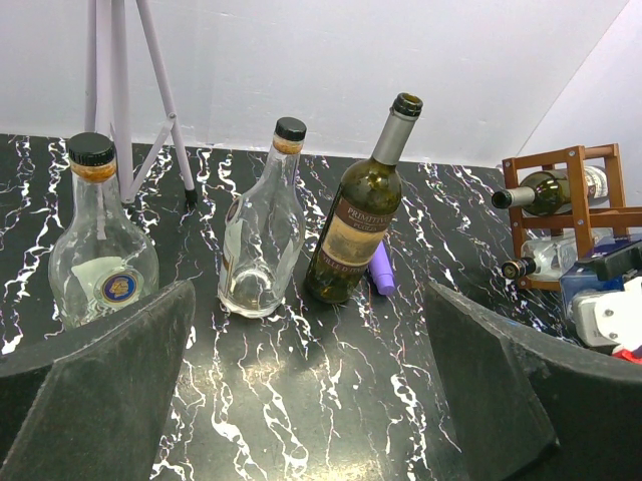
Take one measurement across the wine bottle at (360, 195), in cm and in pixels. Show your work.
Physical span ≈ 6.9 cm
Edges: (339, 187), (396, 209)
Apparent span = √((396 − 339)² + (209 − 187)²) = 61 px
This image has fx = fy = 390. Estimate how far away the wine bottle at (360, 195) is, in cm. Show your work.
Depth = focal length × physical span ÷ apparent span = 390 × 6.9 ÷ 61 = 44.1 cm
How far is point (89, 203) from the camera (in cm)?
29.1
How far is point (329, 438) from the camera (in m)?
0.42
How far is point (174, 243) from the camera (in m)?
0.56
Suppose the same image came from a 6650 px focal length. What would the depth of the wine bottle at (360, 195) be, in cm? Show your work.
Depth = focal length × physical span ÷ apparent span = 6650 × 6.9 ÷ 61 = 752.2 cm
